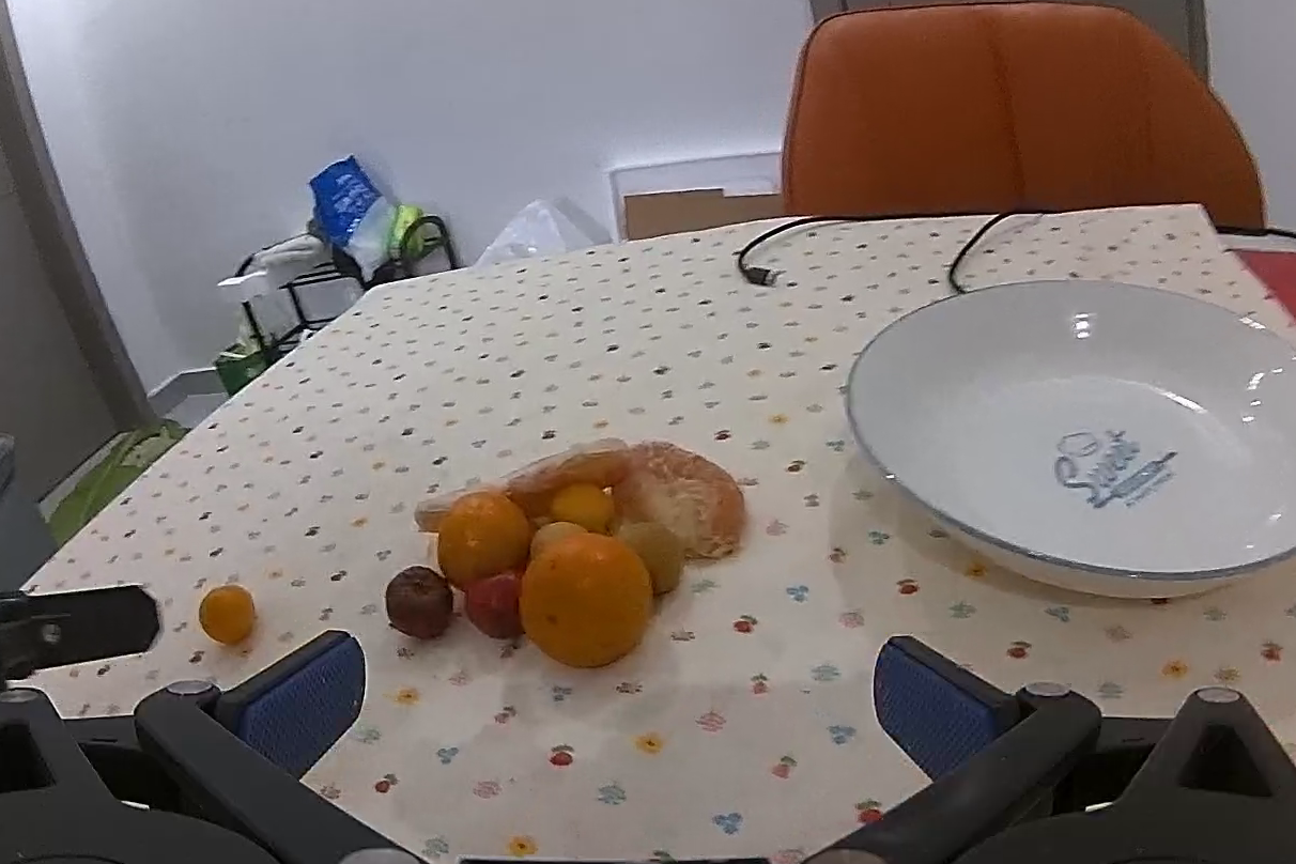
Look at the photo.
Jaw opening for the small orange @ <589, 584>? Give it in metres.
Roughly 0.041 m.
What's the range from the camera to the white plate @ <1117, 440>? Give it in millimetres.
Around 276 mm.
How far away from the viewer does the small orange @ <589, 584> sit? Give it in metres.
The camera is 0.238 m from the small orange @ <589, 584>.
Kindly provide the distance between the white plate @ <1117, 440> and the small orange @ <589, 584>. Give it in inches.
8.6 in or so.
